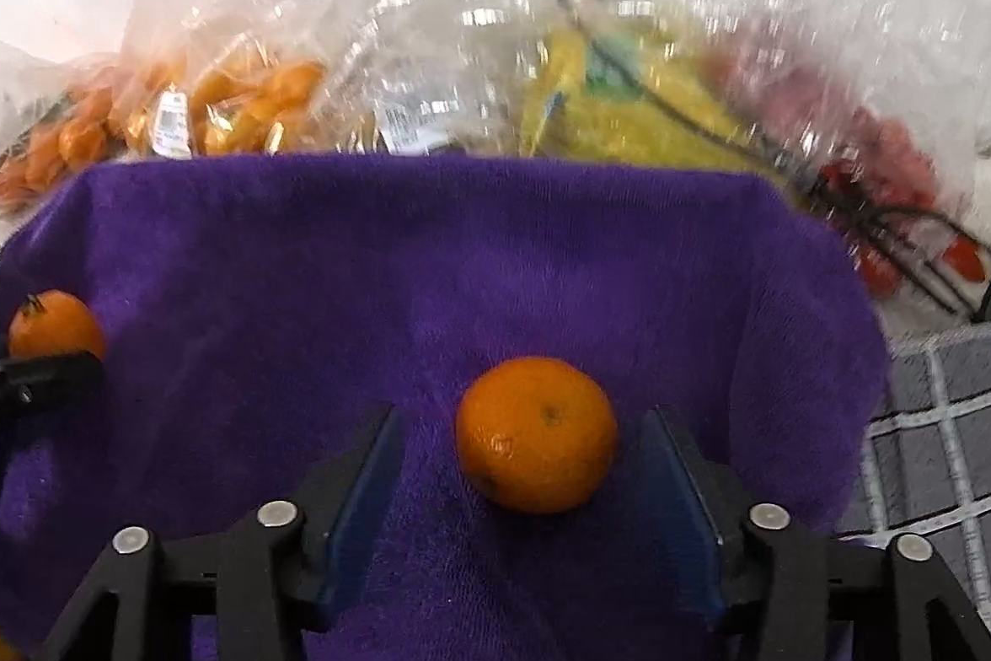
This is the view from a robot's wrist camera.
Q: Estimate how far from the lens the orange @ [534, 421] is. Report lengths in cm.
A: 12.2cm.
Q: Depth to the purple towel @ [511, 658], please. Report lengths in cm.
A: 10.9cm.
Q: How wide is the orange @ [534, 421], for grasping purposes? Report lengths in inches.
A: 1.6in.
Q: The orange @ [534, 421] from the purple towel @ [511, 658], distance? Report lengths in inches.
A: 2.6in.
